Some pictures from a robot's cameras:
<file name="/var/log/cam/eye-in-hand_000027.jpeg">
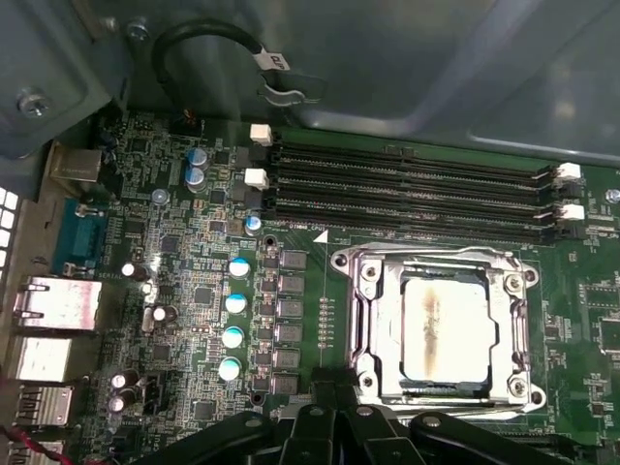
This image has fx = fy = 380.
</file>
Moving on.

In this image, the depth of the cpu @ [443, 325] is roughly 17.0 cm.
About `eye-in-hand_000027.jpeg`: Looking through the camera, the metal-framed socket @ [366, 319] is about 16.8 cm away.
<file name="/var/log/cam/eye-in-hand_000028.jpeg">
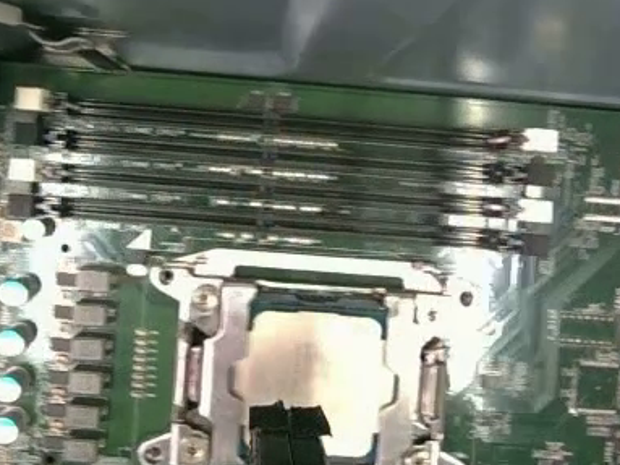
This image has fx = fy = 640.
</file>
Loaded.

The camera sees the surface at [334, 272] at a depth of 20.5 cm.
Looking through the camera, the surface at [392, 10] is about 12.8 cm away.
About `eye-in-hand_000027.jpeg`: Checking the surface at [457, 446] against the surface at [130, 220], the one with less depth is the surface at [457, 446].
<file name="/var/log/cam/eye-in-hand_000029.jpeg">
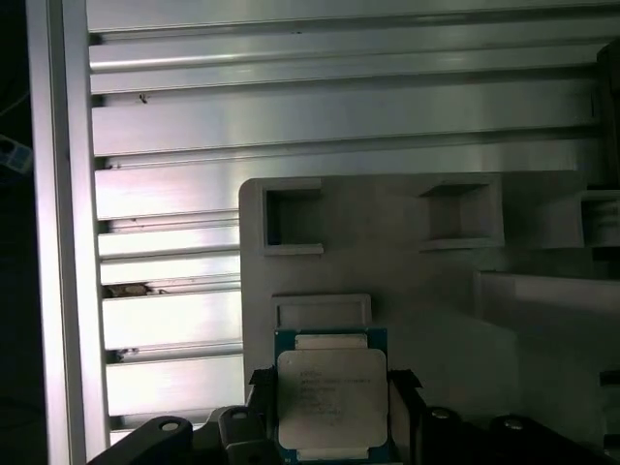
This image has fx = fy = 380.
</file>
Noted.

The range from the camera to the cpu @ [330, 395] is 14.3 cm.
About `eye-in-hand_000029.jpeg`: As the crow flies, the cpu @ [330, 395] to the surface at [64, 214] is 19.8 cm.
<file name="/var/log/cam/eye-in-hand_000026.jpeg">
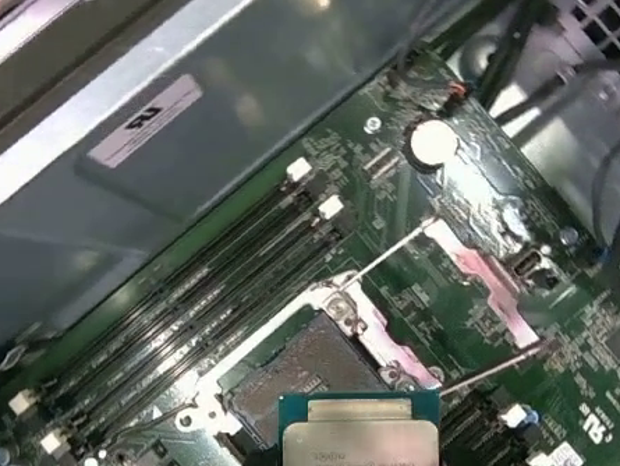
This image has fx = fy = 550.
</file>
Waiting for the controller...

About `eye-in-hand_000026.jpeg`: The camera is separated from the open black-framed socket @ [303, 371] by 23.7 cm.
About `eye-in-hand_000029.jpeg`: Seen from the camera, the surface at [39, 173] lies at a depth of 23.3 cm.
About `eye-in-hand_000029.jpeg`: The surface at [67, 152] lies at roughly 23.7 cm from the camera.
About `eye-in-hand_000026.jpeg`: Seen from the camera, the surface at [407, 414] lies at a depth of 14.8 cm.
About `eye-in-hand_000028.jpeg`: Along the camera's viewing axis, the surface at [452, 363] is 21.3 cm out.
